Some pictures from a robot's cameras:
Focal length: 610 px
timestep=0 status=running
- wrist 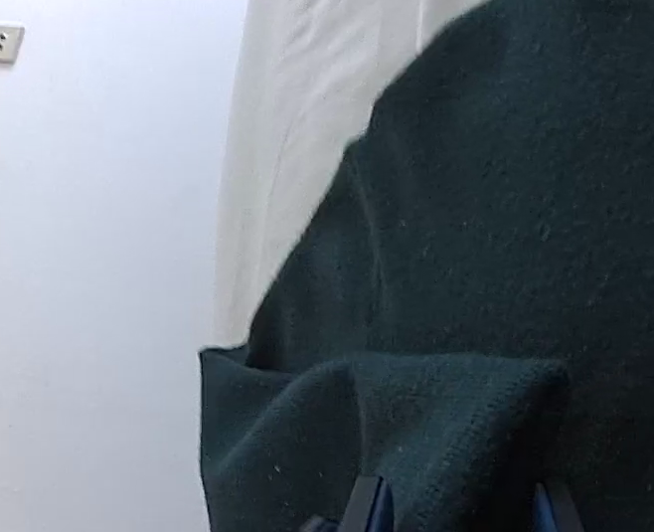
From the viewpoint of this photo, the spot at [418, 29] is 233mm away.
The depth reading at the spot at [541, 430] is 128mm.
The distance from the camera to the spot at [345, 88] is 290mm.
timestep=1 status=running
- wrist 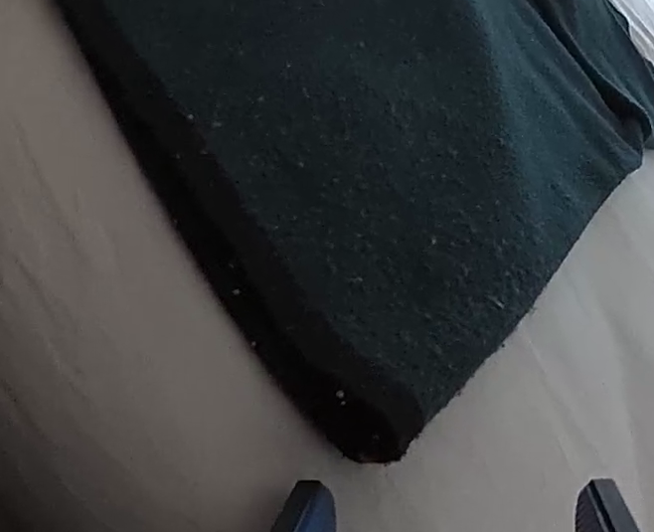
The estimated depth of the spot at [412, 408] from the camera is 151mm.
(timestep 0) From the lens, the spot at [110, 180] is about 1181mm away.
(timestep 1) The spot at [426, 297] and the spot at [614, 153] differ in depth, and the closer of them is the spot at [426, 297].
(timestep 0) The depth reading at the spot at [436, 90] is 197mm.
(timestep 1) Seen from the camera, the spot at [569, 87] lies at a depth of 332mm.
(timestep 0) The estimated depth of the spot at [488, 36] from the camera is 180mm.
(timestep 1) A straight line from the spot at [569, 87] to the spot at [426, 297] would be 227mm long.
